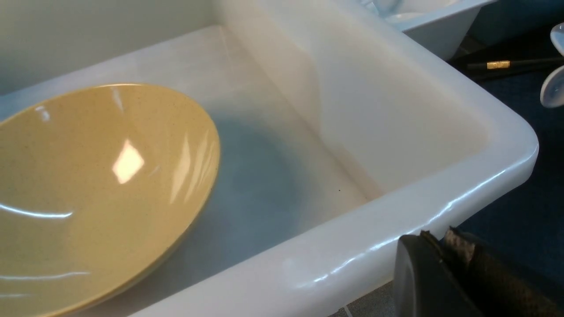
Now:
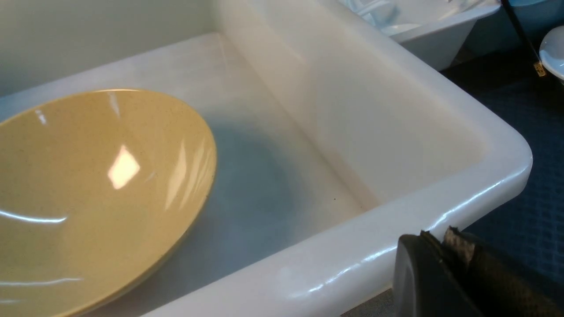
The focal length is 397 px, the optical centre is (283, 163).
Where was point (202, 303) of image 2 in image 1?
[208, 294]
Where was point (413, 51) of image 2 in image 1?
[417, 40]
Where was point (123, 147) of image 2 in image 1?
[127, 141]
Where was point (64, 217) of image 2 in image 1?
[70, 212]
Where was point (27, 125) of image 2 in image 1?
[32, 121]
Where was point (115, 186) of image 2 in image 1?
[120, 181]
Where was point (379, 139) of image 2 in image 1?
[383, 129]
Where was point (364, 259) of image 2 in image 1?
[369, 249]
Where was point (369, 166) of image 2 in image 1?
[373, 156]
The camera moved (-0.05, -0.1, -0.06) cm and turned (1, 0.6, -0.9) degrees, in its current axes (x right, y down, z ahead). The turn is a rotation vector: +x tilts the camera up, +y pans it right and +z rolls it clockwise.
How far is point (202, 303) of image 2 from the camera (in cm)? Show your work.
In image 1: (208, 294)
Lens distortion: small
Without the rotation = (208, 294) rotated by (-1, -0.6, 0.9) degrees = (201, 301)
Disparity in y = 301 - 303 = -2 px, too small to triangulate
Depth by eye ≈ 15.9 cm
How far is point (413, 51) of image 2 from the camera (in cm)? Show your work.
In image 1: (417, 40)
Lens distortion: small
Without the rotation = (417, 40) rotated by (-1, -0.6, 0.9) degrees = (414, 50)
Disparity in x = 414 - 413 = 1 px, too small to triangulate
Depth by eye ≈ 41.8 cm
